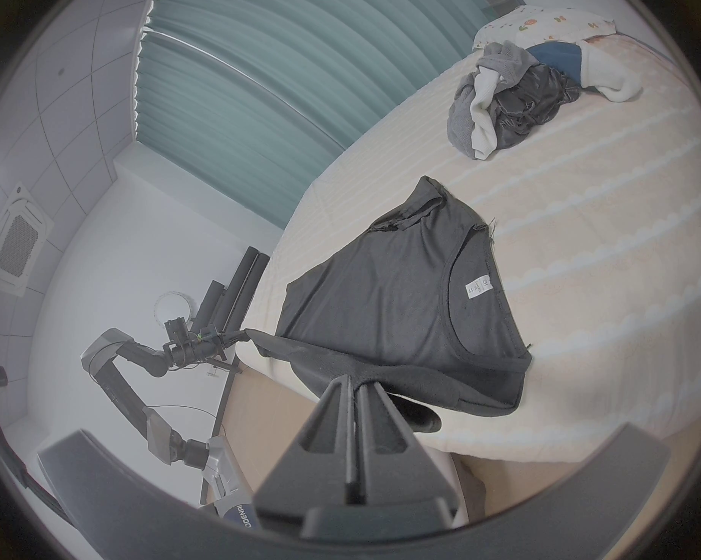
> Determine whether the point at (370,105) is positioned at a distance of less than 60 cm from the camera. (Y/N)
N.
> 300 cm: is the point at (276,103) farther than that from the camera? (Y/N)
N.
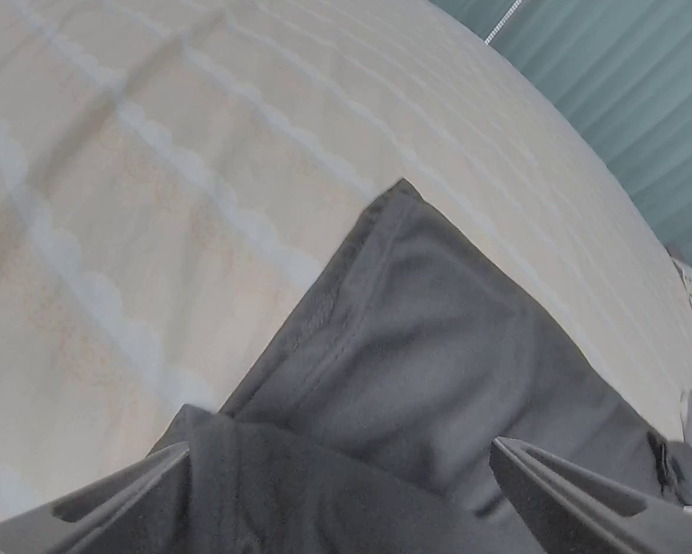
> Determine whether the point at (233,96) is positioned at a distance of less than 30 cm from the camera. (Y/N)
Y.
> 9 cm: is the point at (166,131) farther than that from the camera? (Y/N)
Y.
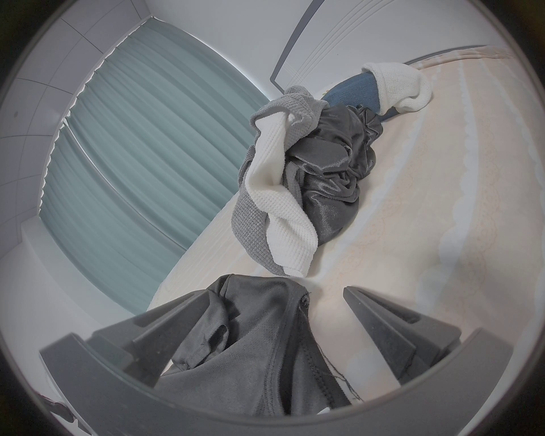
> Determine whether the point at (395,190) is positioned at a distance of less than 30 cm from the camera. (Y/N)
Y.
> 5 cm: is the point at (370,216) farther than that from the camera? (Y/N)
Y.
